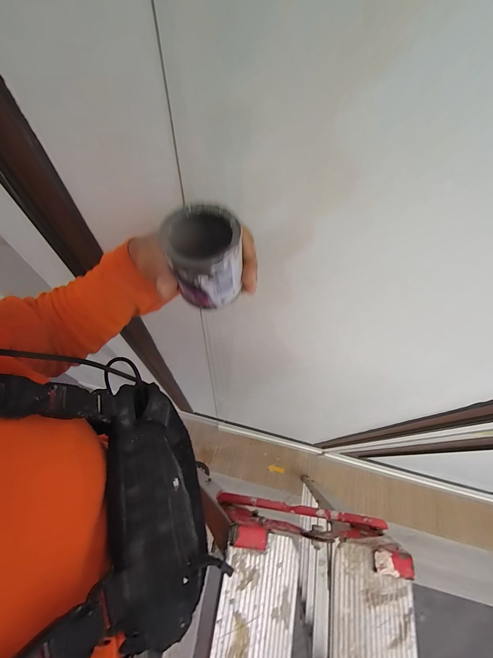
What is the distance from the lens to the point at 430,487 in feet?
6.430

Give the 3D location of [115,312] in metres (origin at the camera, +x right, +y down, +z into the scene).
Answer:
(-0.180, -0.023, 0.356)

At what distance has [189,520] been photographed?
254 millimetres

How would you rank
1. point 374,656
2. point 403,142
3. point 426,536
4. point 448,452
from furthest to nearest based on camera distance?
point 426,536 → point 448,452 → point 403,142 → point 374,656

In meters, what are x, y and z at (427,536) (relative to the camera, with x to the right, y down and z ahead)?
(1.297, 1.490, 1.865)

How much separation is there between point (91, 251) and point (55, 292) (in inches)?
4.92

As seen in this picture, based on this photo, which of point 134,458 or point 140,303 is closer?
point 134,458

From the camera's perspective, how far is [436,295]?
0.489 m

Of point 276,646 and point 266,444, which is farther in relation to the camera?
point 266,444

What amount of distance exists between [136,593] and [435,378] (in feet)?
2.071

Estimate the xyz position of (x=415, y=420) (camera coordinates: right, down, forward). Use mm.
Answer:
(508, 274, 780)

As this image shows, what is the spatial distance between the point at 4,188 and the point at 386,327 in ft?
2.272

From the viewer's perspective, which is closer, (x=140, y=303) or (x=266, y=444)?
(x=140, y=303)

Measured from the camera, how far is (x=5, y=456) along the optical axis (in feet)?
0.631

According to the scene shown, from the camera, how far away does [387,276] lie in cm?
50.1

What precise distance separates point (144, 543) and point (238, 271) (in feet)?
0.812

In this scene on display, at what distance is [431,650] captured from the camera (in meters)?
1.536

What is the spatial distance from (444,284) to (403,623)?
0.476 m

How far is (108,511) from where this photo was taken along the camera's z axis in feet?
0.774

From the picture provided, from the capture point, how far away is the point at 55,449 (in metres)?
0.221

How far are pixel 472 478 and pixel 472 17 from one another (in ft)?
6.416

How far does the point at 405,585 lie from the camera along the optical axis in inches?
10.57

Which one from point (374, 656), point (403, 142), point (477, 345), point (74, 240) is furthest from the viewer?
point (477, 345)
